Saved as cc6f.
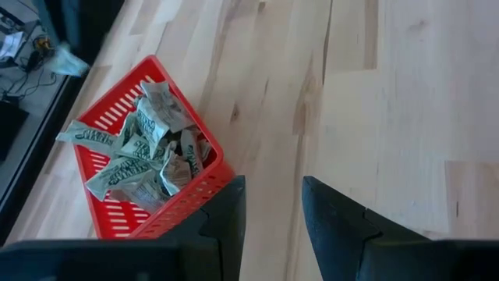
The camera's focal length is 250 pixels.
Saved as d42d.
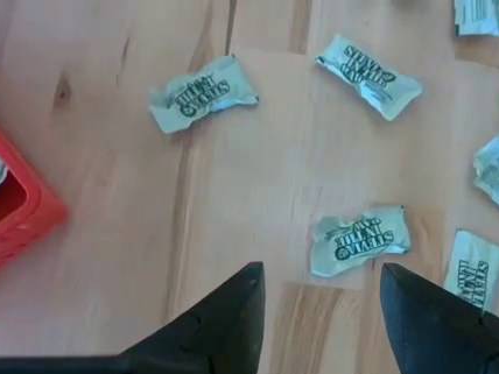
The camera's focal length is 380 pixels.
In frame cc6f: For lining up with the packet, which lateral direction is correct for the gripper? Left.
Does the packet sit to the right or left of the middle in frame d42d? Right.
